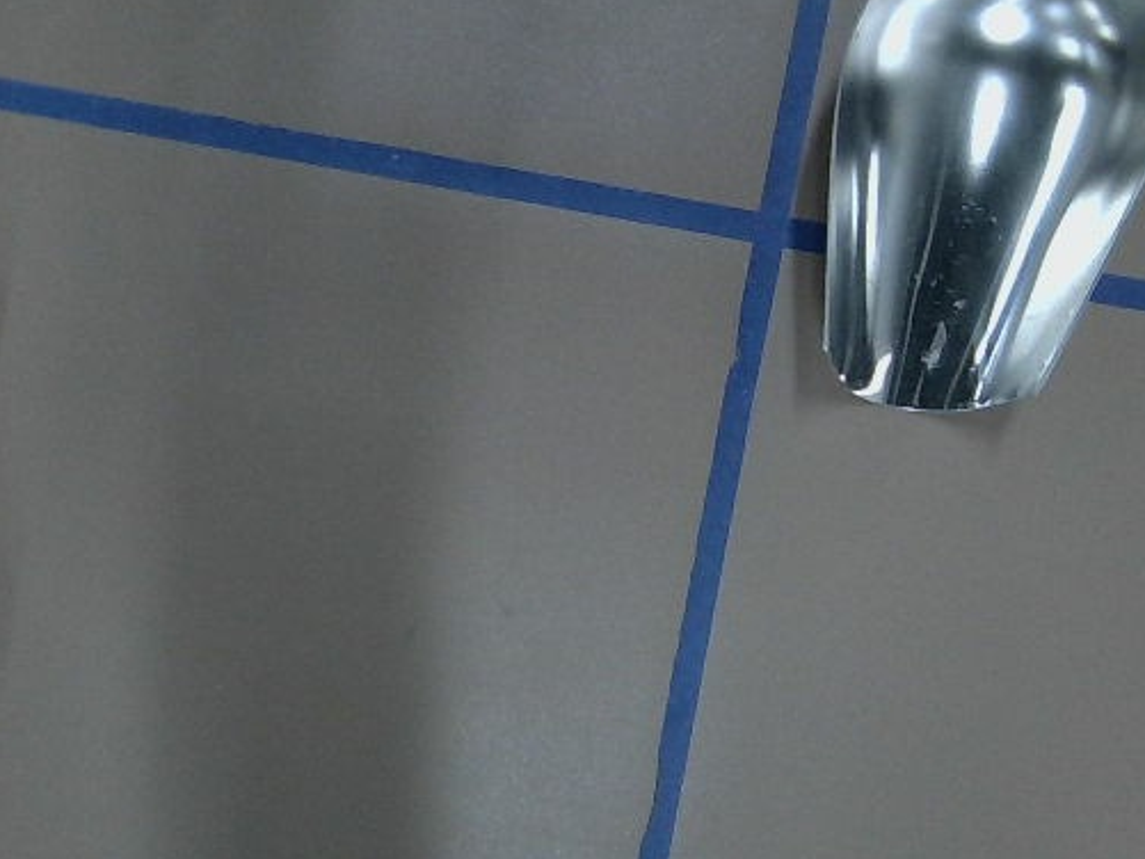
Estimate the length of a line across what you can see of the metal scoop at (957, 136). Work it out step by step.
True size ~ 9.4 cm
Opposite edges: (840, 79), (1125, 219)
Apparent size = sqrt((1125 - 840)**2 + (219 - 79)**2) = 318 px
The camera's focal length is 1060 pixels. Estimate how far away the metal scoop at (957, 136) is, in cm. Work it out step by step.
Distance = focal length * true size / apparent size = 1060 * 9.4 / 318 = 31.3 cm
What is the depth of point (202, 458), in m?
0.34
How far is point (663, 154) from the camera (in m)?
0.34
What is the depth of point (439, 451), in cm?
34.4
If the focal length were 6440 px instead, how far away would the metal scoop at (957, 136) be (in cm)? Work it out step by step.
Distance = focal length * true size / apparent size = 6440 * 9.4 / 318 = 190.4 cm
